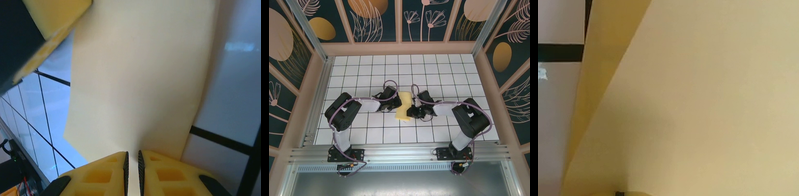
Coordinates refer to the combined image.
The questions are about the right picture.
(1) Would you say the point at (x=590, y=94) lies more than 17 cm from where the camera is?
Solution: no
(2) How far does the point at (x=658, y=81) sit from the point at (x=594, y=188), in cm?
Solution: Looks like 3 cm.
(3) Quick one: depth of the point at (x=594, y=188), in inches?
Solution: I'd say 4 in.
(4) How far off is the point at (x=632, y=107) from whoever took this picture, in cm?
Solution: It's 9 cm away.
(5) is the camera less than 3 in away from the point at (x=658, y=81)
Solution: no
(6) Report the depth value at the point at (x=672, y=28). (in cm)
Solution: I'd estimate 9 cm.
